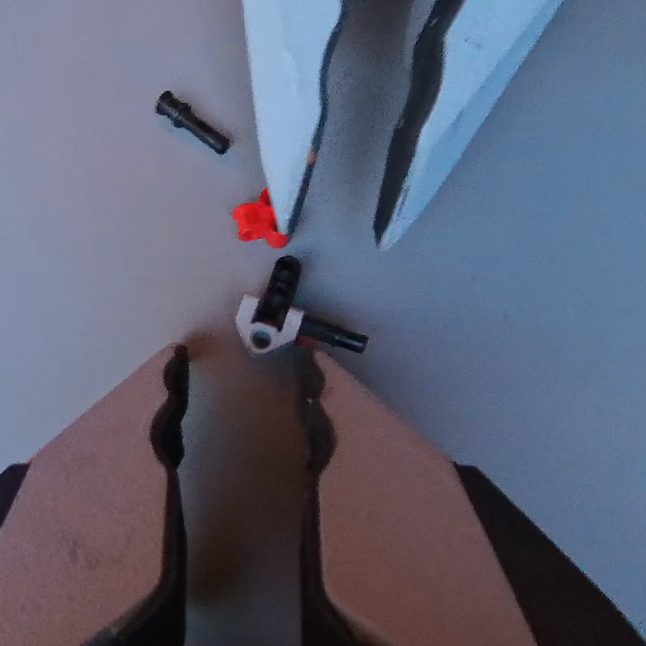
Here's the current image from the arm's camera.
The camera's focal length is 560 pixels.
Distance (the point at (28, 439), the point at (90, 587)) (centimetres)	8.5
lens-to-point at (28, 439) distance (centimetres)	13.6
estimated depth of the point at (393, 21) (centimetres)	20.7
